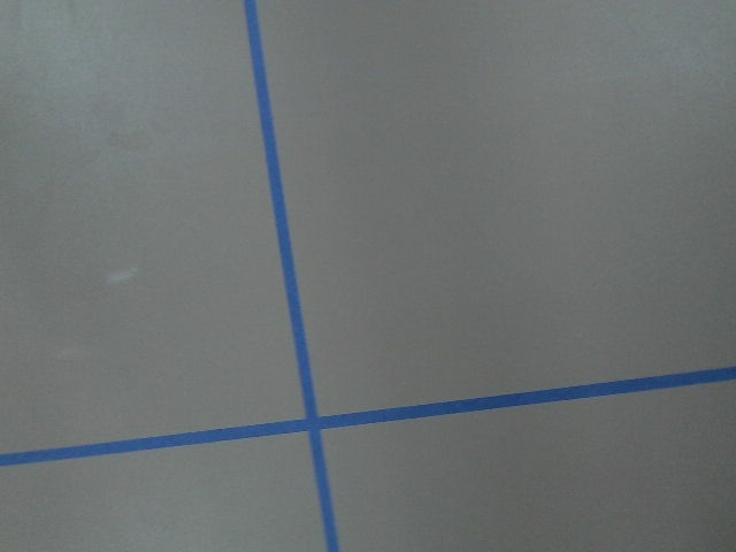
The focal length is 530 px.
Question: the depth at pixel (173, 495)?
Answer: 17.6 in.

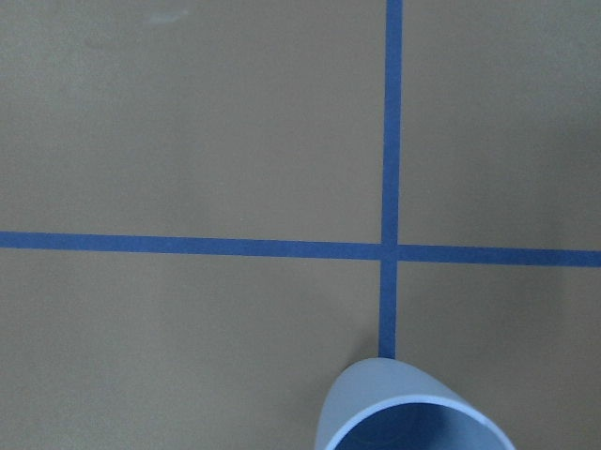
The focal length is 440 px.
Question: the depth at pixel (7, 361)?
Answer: 10.5 in.

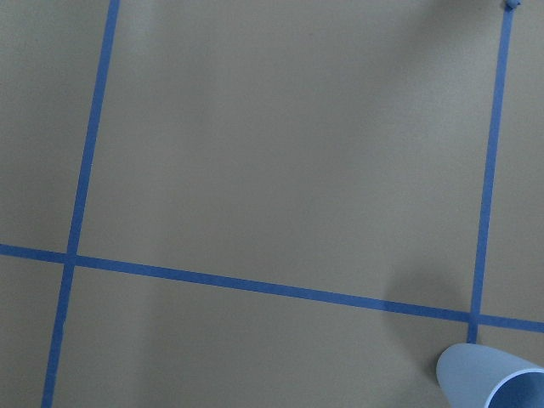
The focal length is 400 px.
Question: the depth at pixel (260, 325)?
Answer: 15.2 in.

